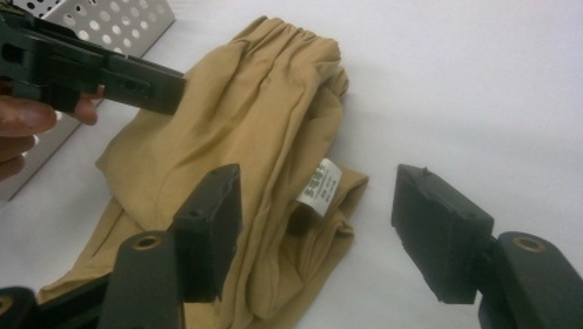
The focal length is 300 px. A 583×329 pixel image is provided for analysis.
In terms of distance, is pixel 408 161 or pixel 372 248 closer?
pixel 372 248

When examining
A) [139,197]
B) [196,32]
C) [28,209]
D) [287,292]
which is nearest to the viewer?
[287,292]

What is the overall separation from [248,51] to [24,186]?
0.253 m

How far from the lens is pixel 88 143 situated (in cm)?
28.3

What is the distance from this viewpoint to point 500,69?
19.3 cm

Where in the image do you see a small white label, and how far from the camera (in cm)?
(319, 186), 15.0 cm

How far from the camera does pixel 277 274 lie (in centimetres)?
14.3

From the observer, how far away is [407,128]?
7.46 inches

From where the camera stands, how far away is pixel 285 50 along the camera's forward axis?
0.192 m

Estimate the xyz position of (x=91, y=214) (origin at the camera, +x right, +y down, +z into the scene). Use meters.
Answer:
(-0.156, 0.039, 0.231)

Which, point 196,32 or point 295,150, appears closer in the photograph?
point 295,150

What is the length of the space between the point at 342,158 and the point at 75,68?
164 millimetres

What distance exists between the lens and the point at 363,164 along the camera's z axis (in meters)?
0.185

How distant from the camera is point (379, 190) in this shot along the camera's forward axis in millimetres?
173

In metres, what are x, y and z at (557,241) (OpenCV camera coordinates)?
(0.120, 0.035, 0.135)

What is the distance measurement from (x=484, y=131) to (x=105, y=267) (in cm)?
24.5

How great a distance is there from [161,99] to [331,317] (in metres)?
0.165

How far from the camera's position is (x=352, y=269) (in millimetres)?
154
